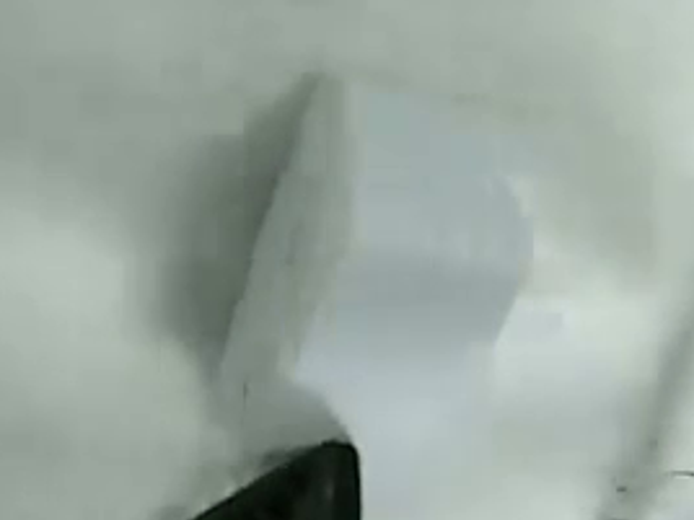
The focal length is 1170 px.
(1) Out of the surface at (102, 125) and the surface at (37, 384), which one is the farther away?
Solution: The surface at (37, 384), I'd say.
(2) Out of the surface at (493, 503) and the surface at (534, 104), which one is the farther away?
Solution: The surface at (493, 503), I'd say.
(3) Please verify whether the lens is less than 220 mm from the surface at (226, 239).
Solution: yes
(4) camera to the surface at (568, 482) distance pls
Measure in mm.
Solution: I'd say 157 mm.
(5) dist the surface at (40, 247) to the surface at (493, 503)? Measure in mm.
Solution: About 69 mm, straight-line.
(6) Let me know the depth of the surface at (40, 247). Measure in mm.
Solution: Estimated at 146 mm.
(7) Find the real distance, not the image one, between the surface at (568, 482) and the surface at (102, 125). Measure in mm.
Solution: roughly 76 mm
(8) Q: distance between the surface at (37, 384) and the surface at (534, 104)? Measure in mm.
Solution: Close to 76 mm.
